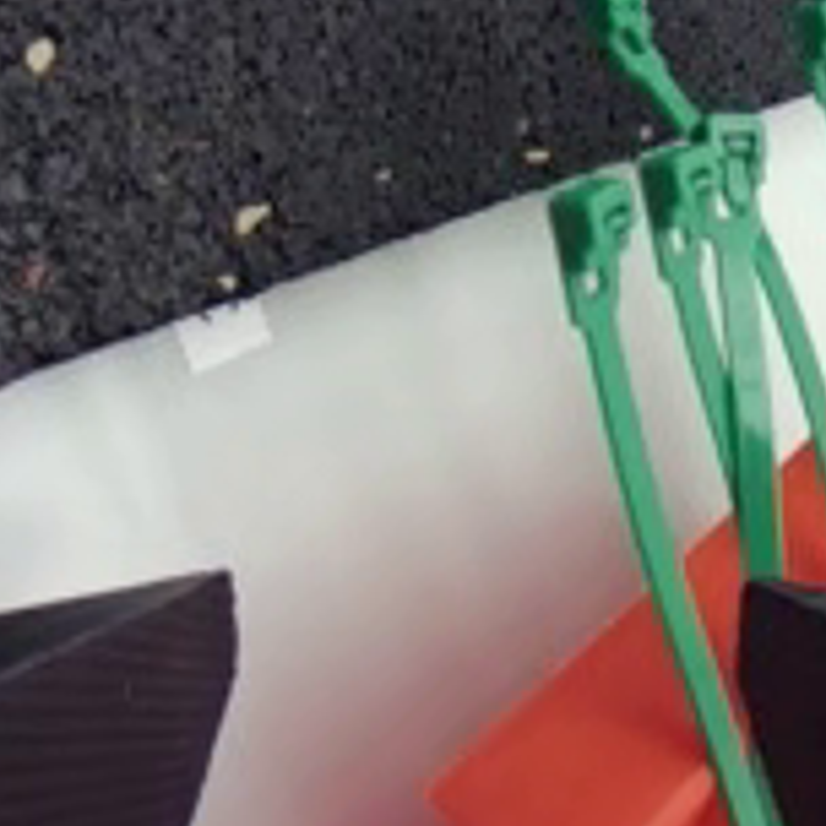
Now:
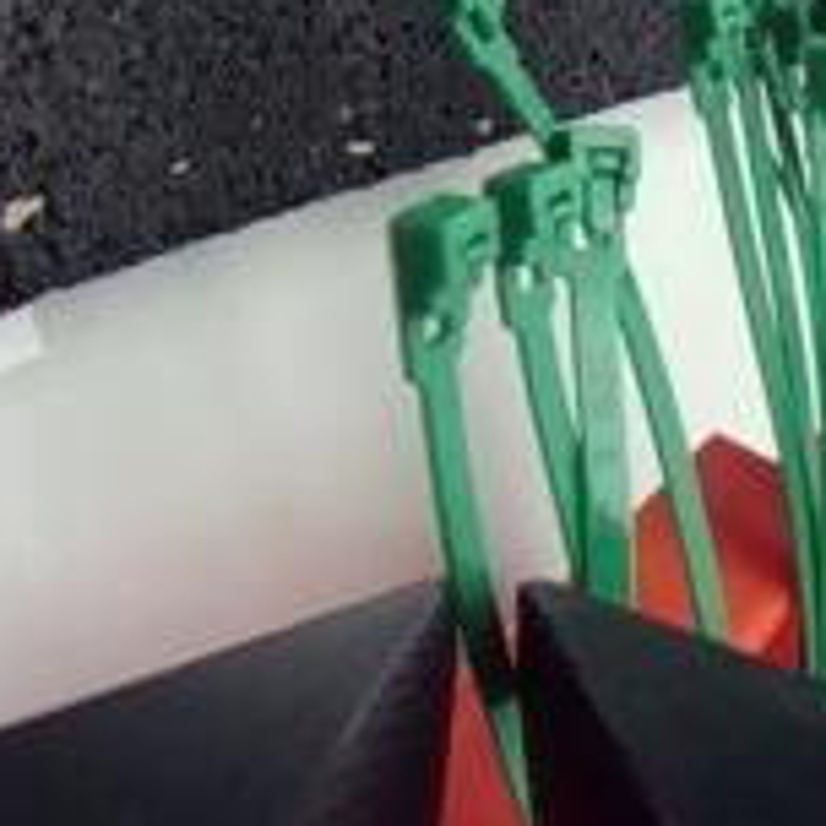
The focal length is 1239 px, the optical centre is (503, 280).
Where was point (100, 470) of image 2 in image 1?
[323, 438]
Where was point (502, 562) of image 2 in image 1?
[678, 523]
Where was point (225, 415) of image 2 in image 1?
[429, 391]
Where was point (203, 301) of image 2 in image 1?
[407, 293]
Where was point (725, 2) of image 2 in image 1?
out of view
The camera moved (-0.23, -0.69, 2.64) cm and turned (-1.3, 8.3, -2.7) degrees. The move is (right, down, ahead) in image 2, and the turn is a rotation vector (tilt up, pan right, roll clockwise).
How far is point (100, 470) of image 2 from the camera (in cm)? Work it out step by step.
Same point in image 1: (323, 438)
Lens distortion: too large to triangulate
Depth ≈ 15.7 cm
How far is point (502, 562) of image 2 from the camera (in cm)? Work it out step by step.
Same point in image 1: (678, 523)
Lens distortion: small
Without the rotation = (678, 523) rotated by (1.3, -8.3, 2.7) degrees = (486, 495)
Parallax in y = 495 - 562 = -67 px
Pixels from centre = 495 - 280 = 215 px
Depth = (focal length * move down - pixels from centre * move ahead) / parallax = (1239 * (-0.69) - 215 * 2.64) / (-67) = (-854.91 - 567.6) / (-67) = -1422.51 / (-67) = 21.2 cm
